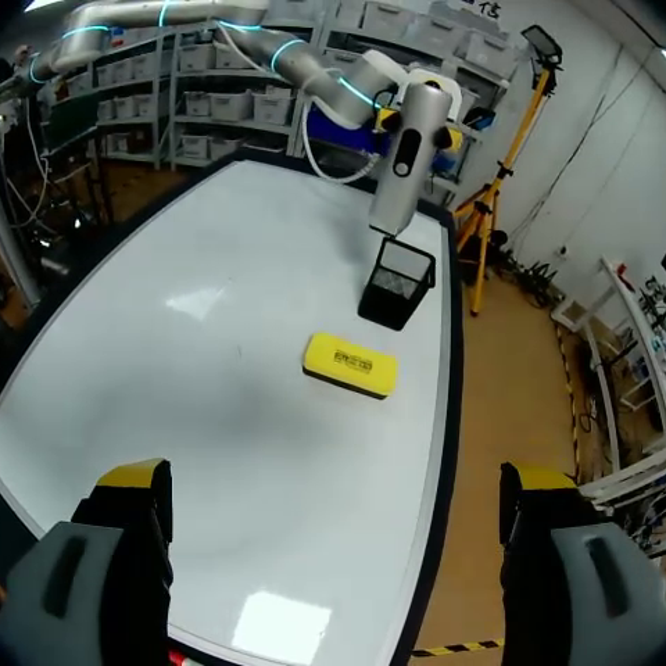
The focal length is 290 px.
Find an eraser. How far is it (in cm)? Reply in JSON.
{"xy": [350, 365], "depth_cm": 33.8}
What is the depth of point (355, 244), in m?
0.523
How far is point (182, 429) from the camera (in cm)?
27.1
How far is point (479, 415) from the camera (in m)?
1.303
